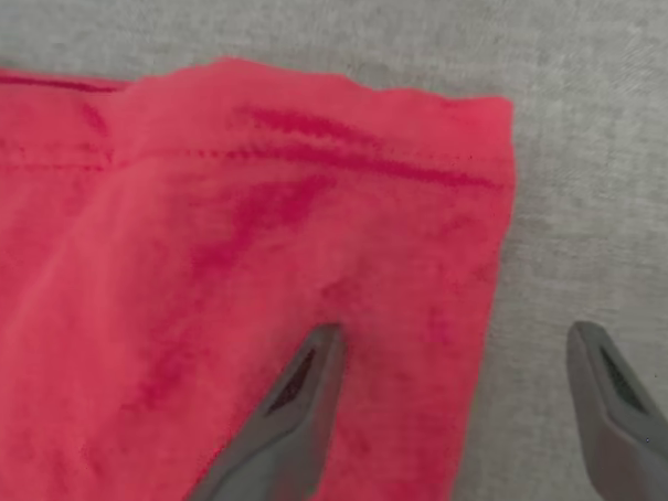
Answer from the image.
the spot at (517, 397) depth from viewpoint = 0.122 metres
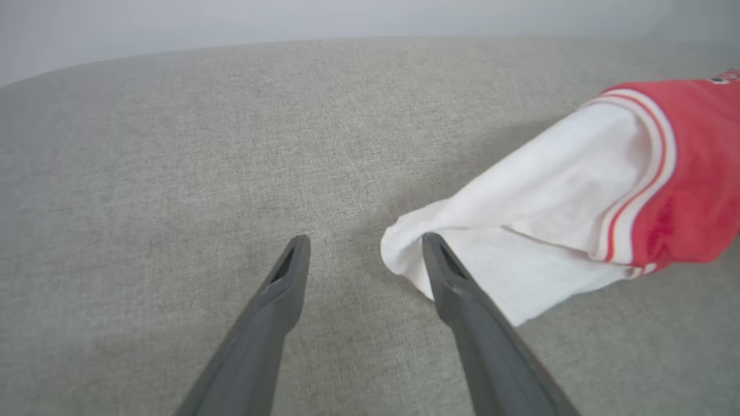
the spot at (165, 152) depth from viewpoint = 0.203 metres
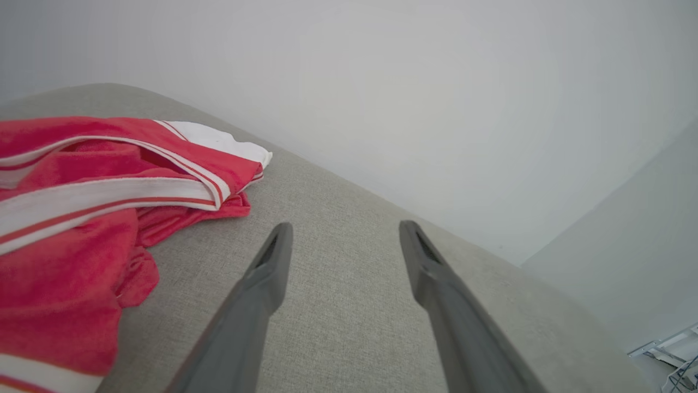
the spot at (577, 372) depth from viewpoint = 0.305 metres
